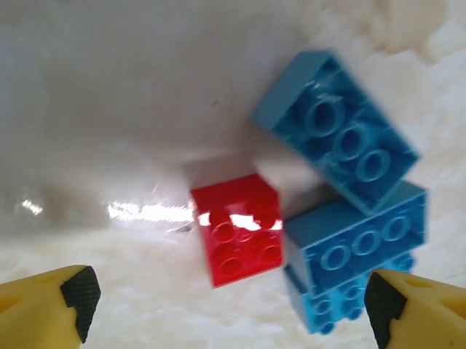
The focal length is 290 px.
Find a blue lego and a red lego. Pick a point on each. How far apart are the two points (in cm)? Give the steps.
Blue lego: pixel (316, 109), depth ≈ 10.1 cm
Red lego: pixel (237, 212), depth ≈ 10.5 cm
Offset across the image ≈ 4.6 cm
Depth offset = 10.5 − 10.1 = 0.4 cm
Straight-line distance = √(offset across the image² + depth offset²) = √(4.6² + 0.4²) = 4.6 cm
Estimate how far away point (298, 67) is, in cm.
9.8
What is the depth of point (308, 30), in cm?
10.7
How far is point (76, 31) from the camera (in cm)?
8.7
